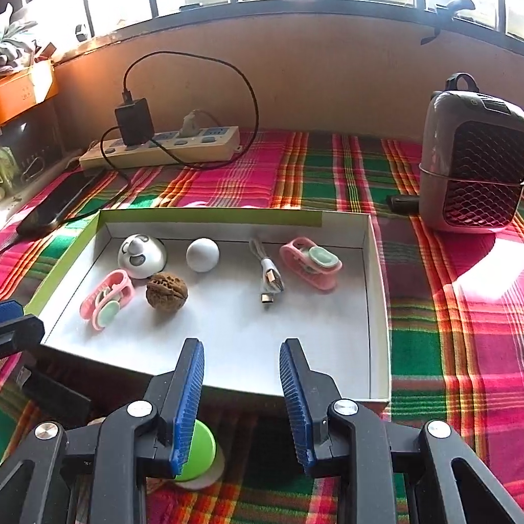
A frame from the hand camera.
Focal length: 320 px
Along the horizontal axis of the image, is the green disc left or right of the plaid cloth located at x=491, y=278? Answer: left
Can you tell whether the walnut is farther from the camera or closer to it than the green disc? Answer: farther
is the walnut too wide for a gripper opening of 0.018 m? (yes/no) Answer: yes
